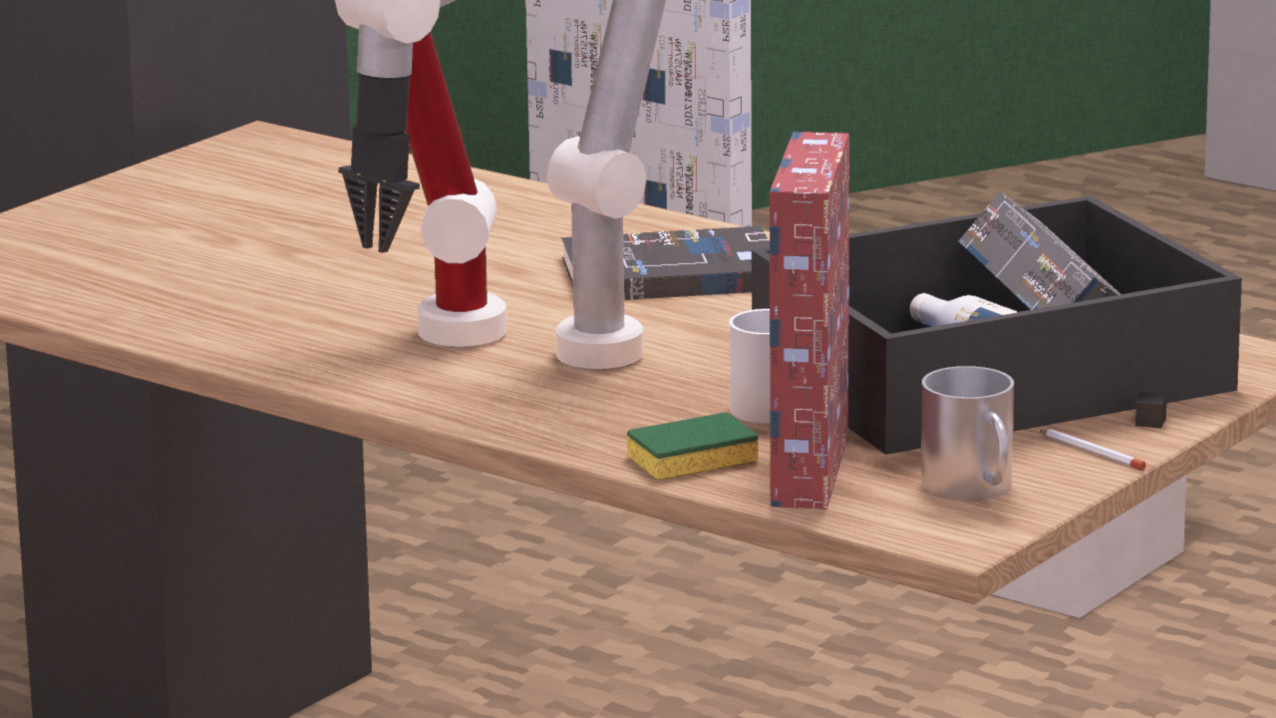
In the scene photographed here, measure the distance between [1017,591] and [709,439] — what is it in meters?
1.884

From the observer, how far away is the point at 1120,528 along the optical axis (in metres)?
5.764

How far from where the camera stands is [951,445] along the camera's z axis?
386.1 centimetres

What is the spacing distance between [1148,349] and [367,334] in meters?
0.835

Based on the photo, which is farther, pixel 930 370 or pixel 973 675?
pixel 973 675

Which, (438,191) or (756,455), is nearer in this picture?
(756,455)

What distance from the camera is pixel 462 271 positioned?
14.045ft

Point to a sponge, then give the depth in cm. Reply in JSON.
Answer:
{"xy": [692, 446], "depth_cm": 394.4}

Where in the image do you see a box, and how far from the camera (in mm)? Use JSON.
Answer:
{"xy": [808, 319], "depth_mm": 3800}

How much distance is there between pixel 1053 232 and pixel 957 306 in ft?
0.734

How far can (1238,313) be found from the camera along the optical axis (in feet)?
13.502

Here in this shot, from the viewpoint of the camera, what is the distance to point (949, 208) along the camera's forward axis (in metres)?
7.456

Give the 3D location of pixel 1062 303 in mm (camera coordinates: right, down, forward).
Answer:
(426, -56, 4119)

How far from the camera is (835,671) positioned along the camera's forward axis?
5.569 meters

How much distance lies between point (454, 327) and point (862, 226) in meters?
3.148

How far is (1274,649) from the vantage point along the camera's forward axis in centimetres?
561.6

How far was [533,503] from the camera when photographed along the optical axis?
6154 millimetres

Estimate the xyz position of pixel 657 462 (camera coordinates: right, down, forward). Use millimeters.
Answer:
(19, 99, 3931)

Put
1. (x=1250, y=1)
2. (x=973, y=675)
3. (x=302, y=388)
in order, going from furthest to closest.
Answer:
(x=1250, y=1) → (x=973, y=675) → (x=302, y=388)
